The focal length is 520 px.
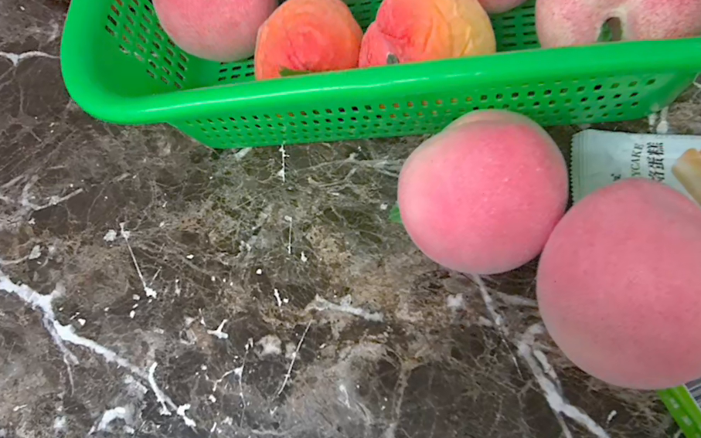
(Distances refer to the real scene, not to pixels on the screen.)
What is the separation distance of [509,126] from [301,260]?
0.145m

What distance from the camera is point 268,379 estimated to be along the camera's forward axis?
295mm

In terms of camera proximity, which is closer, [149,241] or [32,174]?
[149,241]

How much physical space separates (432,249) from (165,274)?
0.182m

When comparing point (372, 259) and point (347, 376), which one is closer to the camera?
point (347, 376)

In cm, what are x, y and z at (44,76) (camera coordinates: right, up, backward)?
(-26.5, 11.4, -43.2)

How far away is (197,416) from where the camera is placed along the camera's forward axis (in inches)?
11.68

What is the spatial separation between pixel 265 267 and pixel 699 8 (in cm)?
25.1

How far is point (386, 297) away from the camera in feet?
0.978

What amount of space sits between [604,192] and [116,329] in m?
0.289

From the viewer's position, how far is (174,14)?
0.317 m

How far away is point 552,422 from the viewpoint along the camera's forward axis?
258 mm

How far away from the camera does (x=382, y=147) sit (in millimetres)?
334

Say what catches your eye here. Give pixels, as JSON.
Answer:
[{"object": "basket", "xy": [380, 103]}, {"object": "white snack packet", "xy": [673, 176]}]

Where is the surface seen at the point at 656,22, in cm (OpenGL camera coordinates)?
(14.0, 8.4, -25.1)

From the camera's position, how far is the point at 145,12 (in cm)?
34.1

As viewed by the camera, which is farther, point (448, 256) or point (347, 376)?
point (347, 376)

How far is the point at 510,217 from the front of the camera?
0.230 m
